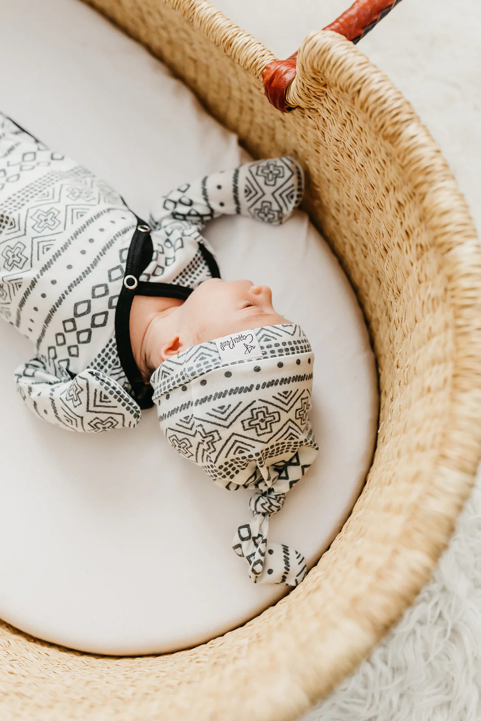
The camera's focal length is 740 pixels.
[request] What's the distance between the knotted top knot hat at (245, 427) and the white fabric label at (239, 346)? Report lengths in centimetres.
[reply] I get 5.9 cm.
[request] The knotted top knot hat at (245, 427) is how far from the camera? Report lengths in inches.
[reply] It's roughly 21.0 in from the lens.
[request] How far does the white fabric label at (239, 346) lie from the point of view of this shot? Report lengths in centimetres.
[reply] I'd estimate 53.8 cm.
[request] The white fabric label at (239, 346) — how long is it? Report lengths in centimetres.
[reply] 3.0 cm end to end.
